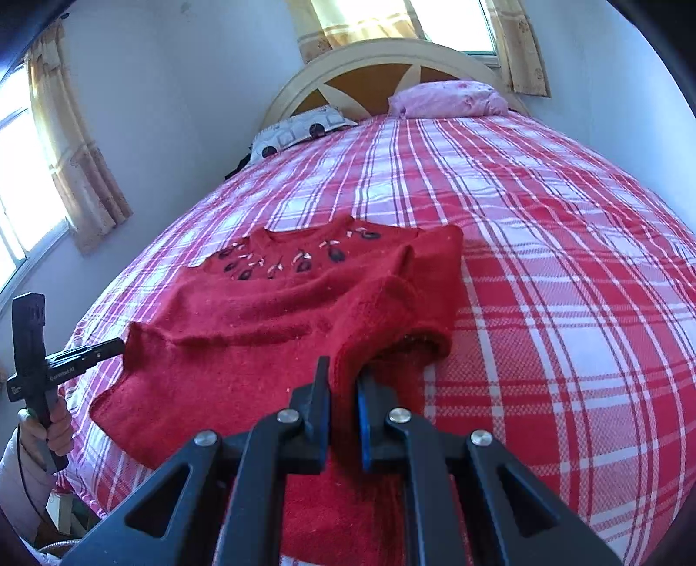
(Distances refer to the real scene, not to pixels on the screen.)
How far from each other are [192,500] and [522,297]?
22.5cm

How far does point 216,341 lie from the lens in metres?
0.209

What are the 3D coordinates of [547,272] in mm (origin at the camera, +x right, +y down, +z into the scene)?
(182, -20, 180)

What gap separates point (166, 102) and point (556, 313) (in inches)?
97.46

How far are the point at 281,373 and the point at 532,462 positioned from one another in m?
0.162

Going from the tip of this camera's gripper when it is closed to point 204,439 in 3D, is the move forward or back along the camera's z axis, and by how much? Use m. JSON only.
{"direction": "back", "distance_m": 0.069}

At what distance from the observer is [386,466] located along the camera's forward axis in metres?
0.062

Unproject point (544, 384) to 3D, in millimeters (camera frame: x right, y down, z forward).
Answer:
(123, 53, 118)

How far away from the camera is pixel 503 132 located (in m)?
0.586

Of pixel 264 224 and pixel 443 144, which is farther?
pixel 443 144

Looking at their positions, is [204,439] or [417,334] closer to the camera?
[204,439]

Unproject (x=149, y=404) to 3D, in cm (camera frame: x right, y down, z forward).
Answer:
(-17.0, 9.8, 17.9)

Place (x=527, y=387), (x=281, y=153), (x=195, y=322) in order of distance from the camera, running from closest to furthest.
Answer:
(x=527, y=387)
(x=195, y=322)
(x=281, y=153)

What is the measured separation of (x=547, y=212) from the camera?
244 mm

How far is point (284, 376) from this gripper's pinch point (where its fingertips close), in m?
0.054

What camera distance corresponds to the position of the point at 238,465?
6.0 cm

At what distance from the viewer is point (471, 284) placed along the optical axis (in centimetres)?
19.9

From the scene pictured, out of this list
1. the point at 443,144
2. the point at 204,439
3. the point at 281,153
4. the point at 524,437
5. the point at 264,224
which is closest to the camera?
the point at 204,439

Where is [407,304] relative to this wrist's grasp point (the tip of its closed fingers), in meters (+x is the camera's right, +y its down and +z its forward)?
(0.038, -0.031, 0.021)

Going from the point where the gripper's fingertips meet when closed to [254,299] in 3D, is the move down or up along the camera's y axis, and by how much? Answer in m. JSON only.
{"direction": "up", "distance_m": 0.033}

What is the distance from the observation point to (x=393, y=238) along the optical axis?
0.901 ft

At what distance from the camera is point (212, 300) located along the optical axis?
0.891 feet

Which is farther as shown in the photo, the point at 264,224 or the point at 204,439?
the point at 264,224

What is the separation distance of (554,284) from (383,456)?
0.205 m

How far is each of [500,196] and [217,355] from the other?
1.256 feet

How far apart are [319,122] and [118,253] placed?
1.442 metres

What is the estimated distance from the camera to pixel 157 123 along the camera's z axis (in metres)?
1.327
